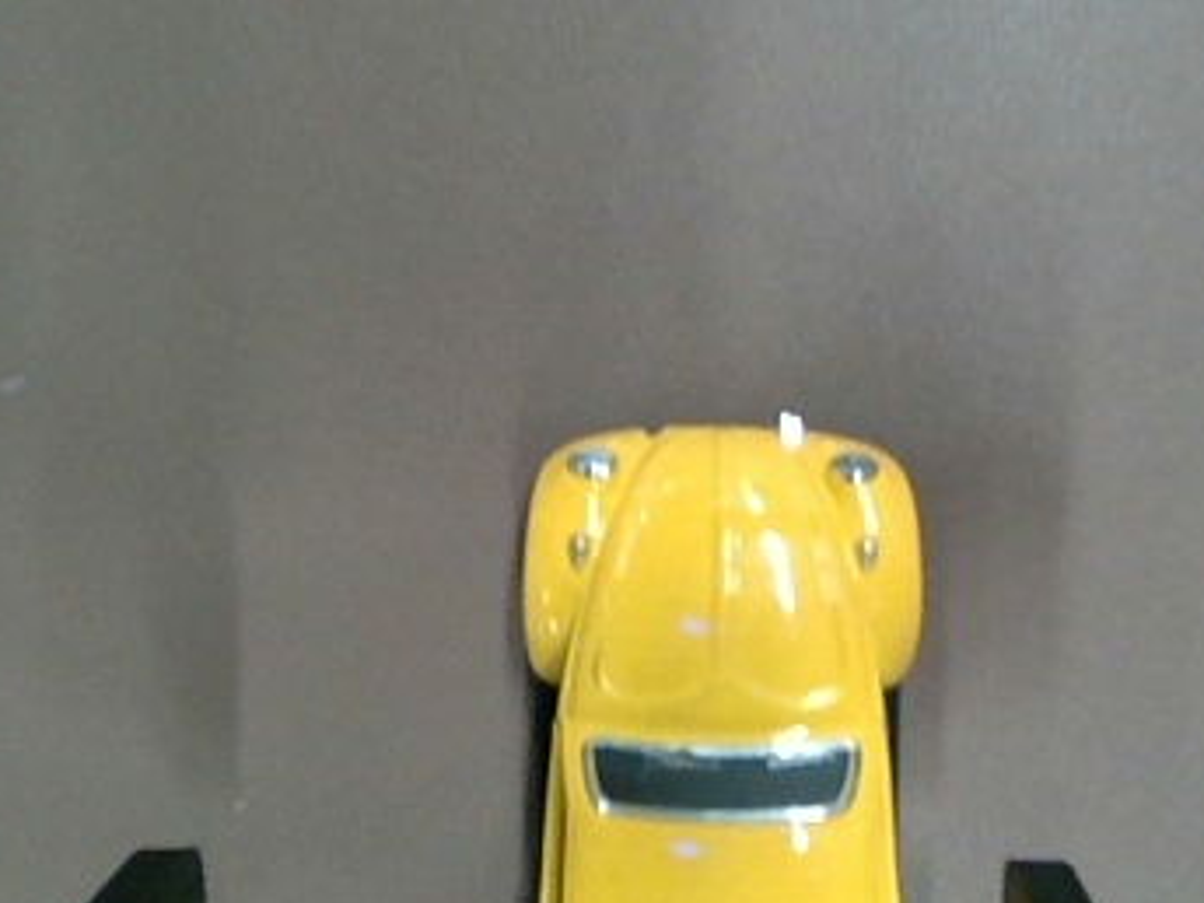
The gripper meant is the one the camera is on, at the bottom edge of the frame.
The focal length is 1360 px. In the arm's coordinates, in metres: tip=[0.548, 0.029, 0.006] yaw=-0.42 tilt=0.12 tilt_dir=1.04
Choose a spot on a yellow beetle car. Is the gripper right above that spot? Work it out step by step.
Yellow beetle car: pixel (719, 862)
Spot straight below the gripper: (616, 886)
Error right in the picture ≈ 0.013 m
Error up in the picture ≈ 0.011 m
Picture right, in the arm's axes = (cos(yaw), sin(yaw)) = (cos(-0.42), sin(-0.42)) = (0.913, -0.408)
Picture up, in the arm's axes = (-sin(yaw), cos(yaw)) = (0.408, 0.913)
Move = error right × picture right + error up × picture up = 0.013 × (0.913, -0.408) + 0.011 × (0.408, 0.913) = (0.016, 0.005) m
Target = tip + move = (0.548, 0.029) + (0.016, 0.005) = (0.564, 0.034) m
Length of the move = √(0.016² + 0.005²) = 0.017 m
Lined up (within 0.02 m)? 0.017 < 0.02, so yes
